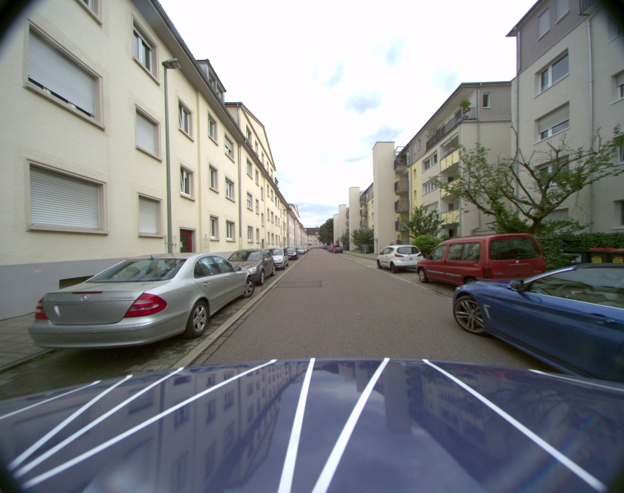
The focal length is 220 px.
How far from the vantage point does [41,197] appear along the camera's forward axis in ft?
16.8

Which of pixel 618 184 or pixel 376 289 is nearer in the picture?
pixel 376 289

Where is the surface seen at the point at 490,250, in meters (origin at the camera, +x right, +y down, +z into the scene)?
(4.52, 0.05, 5.59)

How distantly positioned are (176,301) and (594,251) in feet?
45.7

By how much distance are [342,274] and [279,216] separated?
27.3 m

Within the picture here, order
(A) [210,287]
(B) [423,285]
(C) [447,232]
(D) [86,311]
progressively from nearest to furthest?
(D) [86,311] < (A) [210,287] < (B) [423,285] < (C) [447,232]

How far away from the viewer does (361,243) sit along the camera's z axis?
41.5 m

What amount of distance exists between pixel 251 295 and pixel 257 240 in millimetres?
17567

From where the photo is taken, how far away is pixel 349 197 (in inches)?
2256

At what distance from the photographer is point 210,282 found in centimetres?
467

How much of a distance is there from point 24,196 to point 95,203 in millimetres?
1665

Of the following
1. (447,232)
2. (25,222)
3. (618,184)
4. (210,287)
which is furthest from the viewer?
(447,232)

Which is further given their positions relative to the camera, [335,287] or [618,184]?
[618,184]

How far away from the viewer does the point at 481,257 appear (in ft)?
18.8

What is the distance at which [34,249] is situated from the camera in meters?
4.87

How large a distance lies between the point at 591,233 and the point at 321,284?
13.0 metres

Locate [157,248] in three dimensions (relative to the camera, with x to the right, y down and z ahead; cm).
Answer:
(-615, -1, 865)

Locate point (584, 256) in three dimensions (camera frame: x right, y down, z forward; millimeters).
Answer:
(10517, 305, 8495)

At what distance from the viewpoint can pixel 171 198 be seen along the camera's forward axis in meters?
9.57

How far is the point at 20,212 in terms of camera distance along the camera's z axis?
4.65 m

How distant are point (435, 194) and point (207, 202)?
22580 millimetres

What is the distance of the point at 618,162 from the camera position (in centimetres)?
956

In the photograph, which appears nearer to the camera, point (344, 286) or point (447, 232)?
point (344, 286)
